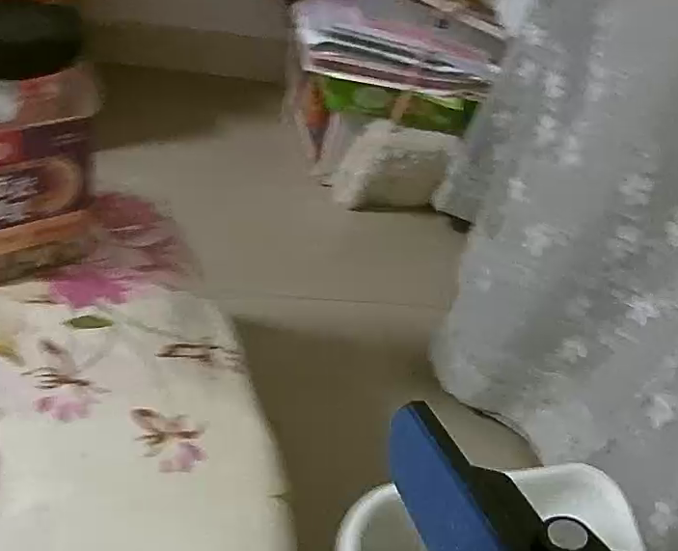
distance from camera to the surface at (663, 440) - 457 millimeters
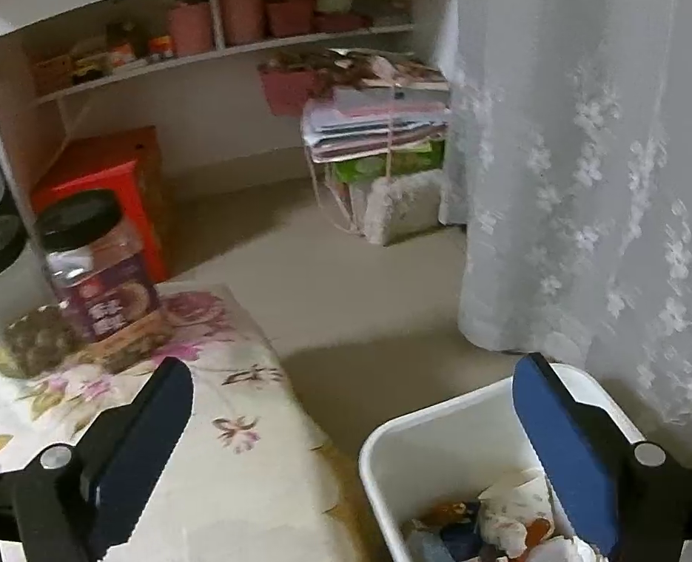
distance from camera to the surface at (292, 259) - 1046 millimeters
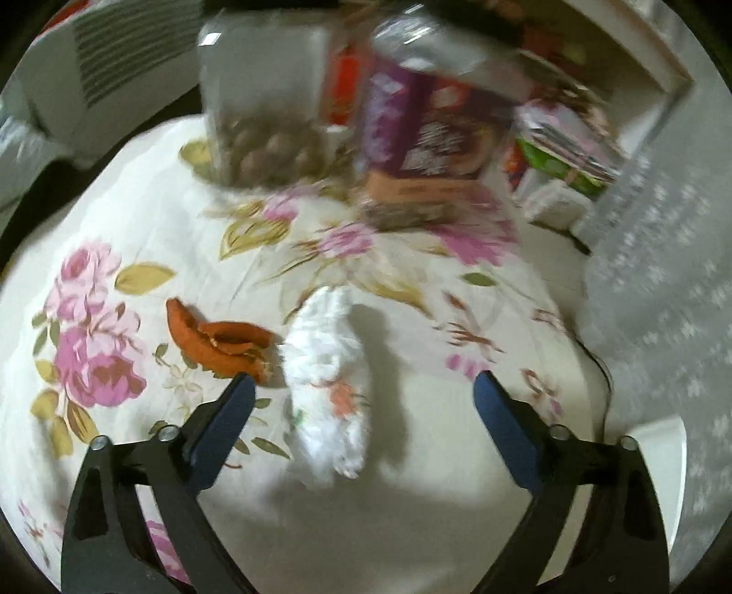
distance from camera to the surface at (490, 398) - 89 millimeters
